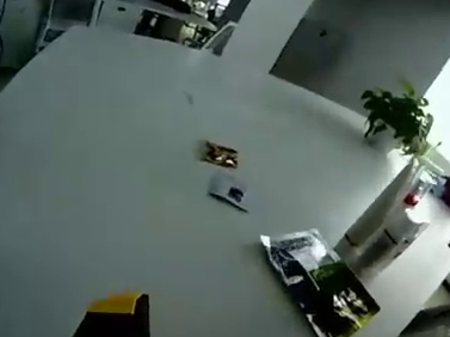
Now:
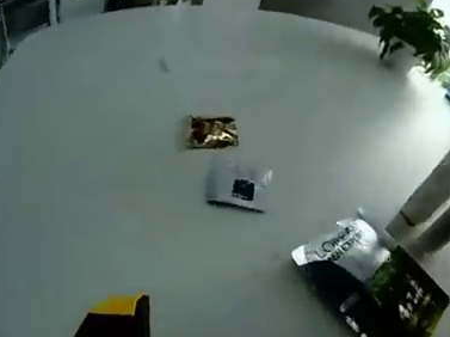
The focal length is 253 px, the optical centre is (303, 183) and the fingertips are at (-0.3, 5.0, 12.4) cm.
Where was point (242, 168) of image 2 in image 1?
[237, 181]
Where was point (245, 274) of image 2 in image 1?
[226, 248]
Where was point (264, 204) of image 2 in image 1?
[248, 208]
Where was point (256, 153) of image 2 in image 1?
[249, 176]
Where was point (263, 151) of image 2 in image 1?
[256, 176]
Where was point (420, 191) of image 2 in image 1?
[361, 219]
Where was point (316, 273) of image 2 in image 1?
[275, 256]
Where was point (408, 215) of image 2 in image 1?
[350, 237]
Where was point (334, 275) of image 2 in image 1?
[288, 260]
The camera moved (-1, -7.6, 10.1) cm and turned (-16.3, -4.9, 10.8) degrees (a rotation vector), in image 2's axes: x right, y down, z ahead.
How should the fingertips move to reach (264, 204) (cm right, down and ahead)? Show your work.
Match in image 1: (248, 208)
Lens distortion: small
Corrected for the turn = (248, 208) rotated by (16.3, 4.9, -10.8) degrees = (269, 144)
Disparity in y = 144 - 204 = -60 px
Pixels from centre = 144 - 183 = -39 px
Depth = (focal length * move down - pixels from centre * move ahead) / disparity = (253 * (-7.6) - (-39) * 10.1) / (-60) = (-1922.8 - (-393.9)) / (-60) = -1528.9 / (-60) = 25.5 cm
Right of the camera = (x - centre x) * depth / focal length = (264 - 303) * 25.5 / 253 = -3.9 cm
Down from the camera = (y - centre y) * depth / focal length = (204 - 183) * 25.5 / 253 = 2.1 cm
From the fingertips = (right, down, depth) - fingertips = (-3.9, 2.1, 25.5) - (-0.3, 5.0, 12.4) = (-3.6, -2.9, 13.1) cm
Between the fingers? no
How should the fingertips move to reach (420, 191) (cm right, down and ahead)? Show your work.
Match in image 1: (361, 219)
Lens distortion: large, but it mostly cancels out here
Corrected for the turn = (361, 219) rotated by (16.3, 4.9, -10.8) degrees = (384, 133)
Disparity in y = 133 - 191 = -58 px
Pixels from centre = 133 - 183 = -50 px
Depth = (focal length * move down - pixels from centre * move ahead) / disparity = (253 * (-7.6) - (-50) * 10.1) / (-58) = (-1922.8 - (-505)) / (-58) = -1417.8 / (-58) = 24.4 cm
Right of the camera ~ 12.2 cm
Down from the camera ~ 0.8 cm
From the fingertips = (right, down, depth) - fingertips = (12.2, 0.8, 24.4) - (-0.3, 5.0, 12.4) = (12.5, -4.2, 12.0) cm
Between the fingers? no
